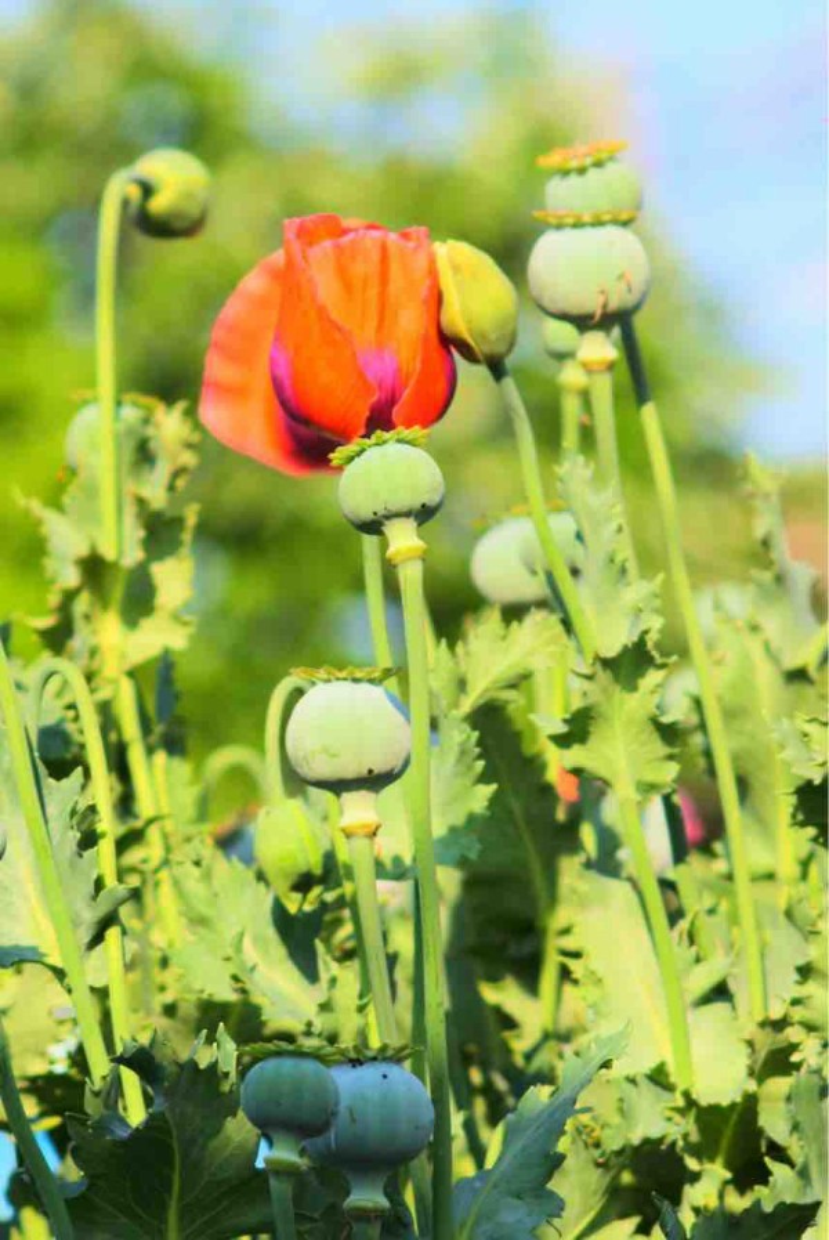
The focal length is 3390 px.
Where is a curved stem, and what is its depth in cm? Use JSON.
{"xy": [705, 672], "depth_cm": 109.1}
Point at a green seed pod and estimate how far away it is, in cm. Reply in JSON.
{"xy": [373, 1130], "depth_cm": 84.9}
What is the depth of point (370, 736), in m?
0.91
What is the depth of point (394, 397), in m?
1.04
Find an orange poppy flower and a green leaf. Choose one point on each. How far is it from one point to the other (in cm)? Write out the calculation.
Orange poppy flower: pixel (329, 343), depth ≈ 103.8 cm
Green leaf: pixel (608, 566), depth ≈ 105.6 cm
Difference across the image ≈ 11.0 cm
Depth difference = 105.6 - 103.8 = 1.8 cm
Straight-line distance = √(difference across the image² + depth difference²) = √(11.0² + 1.8²) = 11.1 cm
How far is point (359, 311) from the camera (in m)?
1.04
